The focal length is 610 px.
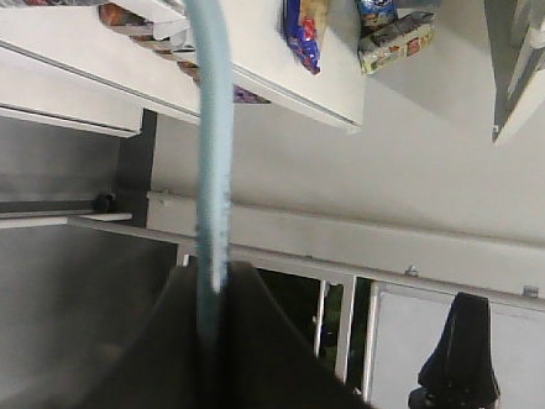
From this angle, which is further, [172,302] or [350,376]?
[350,376]

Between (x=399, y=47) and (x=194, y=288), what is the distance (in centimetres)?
122.3

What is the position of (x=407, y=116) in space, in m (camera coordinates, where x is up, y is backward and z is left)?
(0.212, -1.493, -0.321)

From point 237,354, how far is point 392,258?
57.72 inches

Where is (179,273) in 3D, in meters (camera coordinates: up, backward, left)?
(-0.012, -0.109, 0.017)

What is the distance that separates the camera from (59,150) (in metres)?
1.489

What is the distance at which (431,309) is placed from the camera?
118.6cm

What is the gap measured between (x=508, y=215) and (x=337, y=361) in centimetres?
52.7

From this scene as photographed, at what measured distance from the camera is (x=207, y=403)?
0.321 ft

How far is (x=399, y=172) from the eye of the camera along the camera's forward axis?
1.506 metres

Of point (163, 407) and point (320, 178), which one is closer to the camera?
point (163, 407)

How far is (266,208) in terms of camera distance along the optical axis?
63.61 inches

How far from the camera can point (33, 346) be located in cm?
148.5

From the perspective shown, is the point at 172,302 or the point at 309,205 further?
the point at 309,205

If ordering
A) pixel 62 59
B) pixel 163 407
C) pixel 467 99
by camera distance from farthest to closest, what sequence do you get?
pixel 467 99
pixel 62 59
pixel 163 407

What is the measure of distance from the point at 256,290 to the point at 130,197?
1696 mm

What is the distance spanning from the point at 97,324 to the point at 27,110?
80.4 centimetres

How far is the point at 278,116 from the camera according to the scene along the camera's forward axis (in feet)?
5.212

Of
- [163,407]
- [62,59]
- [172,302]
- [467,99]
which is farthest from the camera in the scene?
[467,99]

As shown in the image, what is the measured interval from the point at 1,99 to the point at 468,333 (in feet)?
2.876

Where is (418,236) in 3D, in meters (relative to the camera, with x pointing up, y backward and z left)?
(-0.074, -1.502, -0.342)

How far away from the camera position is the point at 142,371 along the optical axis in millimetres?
79

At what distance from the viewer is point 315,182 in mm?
1569
